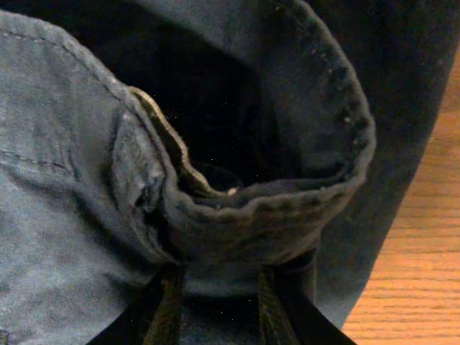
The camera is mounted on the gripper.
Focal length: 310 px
Laterally, the garment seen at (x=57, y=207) lies away from the gripper tips by 58 mm to the left.
Only counting the approach direction, the garment is forward of the fingertip plane by 25 mm.
In the gripper's camera frame, the direction toward the garment is up.
